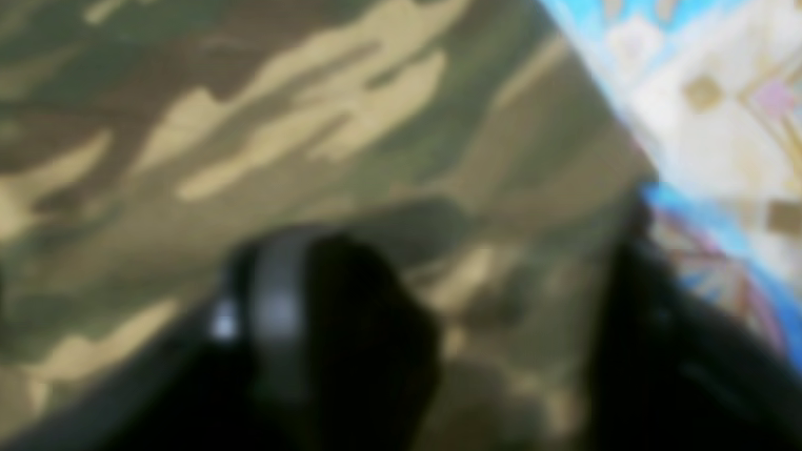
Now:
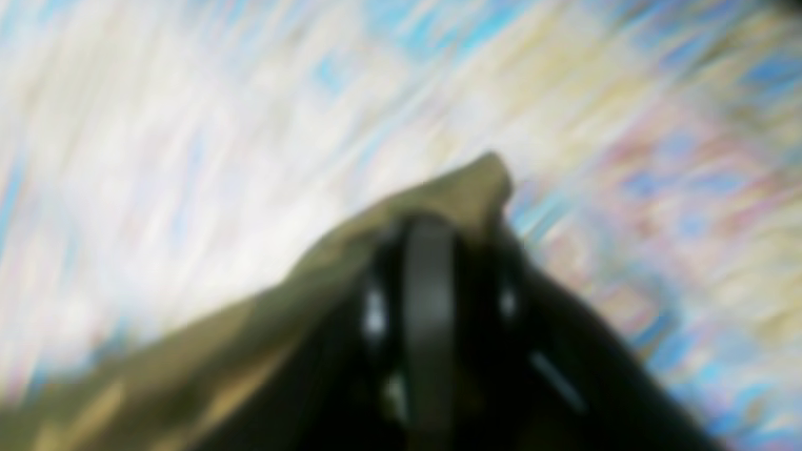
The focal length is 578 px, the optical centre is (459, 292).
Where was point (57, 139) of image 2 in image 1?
out of view
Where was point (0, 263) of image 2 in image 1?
out of view
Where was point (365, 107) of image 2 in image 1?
out of view
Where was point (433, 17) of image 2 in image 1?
out of view
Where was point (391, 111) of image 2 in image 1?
out of view
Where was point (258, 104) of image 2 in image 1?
out of view
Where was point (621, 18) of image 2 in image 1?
out of view
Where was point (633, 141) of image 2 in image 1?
out of view
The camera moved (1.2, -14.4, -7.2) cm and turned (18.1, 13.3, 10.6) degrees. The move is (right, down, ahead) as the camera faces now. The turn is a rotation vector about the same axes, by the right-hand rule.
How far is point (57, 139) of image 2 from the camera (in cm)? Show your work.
Match in image 1: out of view, so can't triangulate
Depth by eye ≈ 29.3 cm
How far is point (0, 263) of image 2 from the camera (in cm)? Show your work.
Match in image 1: out of view, so can't triangulate
Depth by eye ≈ 26.5 cm
